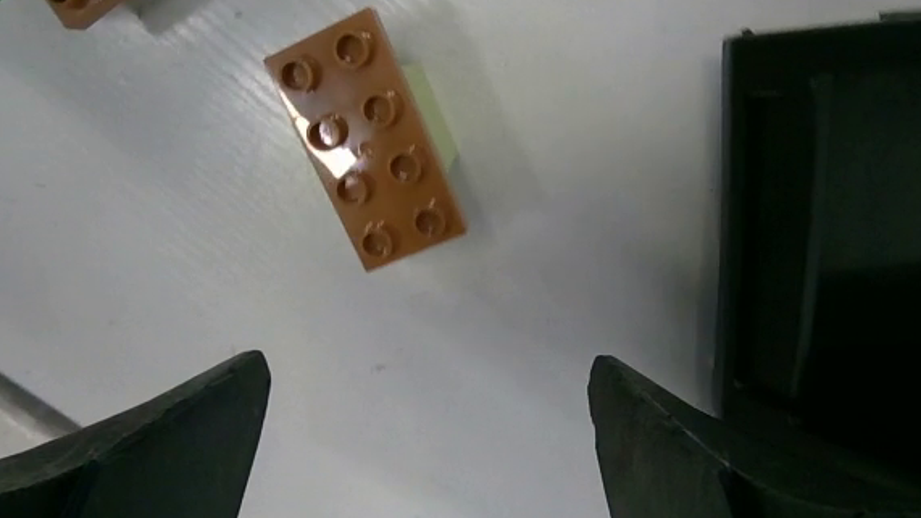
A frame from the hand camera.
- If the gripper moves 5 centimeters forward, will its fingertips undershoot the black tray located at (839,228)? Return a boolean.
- true
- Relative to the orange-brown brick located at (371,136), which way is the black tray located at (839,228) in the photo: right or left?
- right
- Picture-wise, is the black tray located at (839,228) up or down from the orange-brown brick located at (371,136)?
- down
